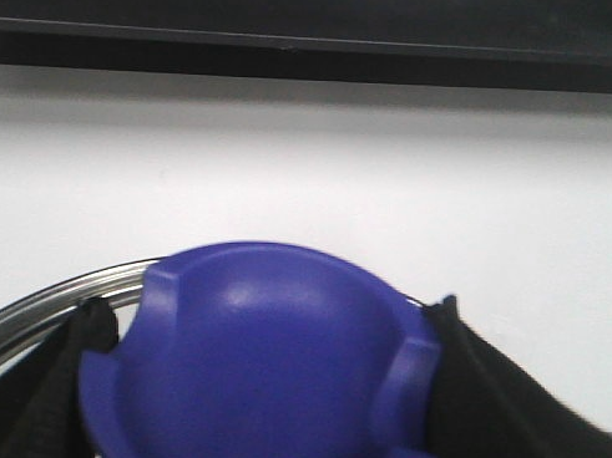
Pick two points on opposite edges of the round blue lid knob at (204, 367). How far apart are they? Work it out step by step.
Actual size ~ 5.7 cm
Edge pixels: (81, 367), (435, 367)
Size in pixels = 435 - 81 = 354 px
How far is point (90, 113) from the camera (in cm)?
37.3
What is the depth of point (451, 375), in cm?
9.5
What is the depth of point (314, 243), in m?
0.43
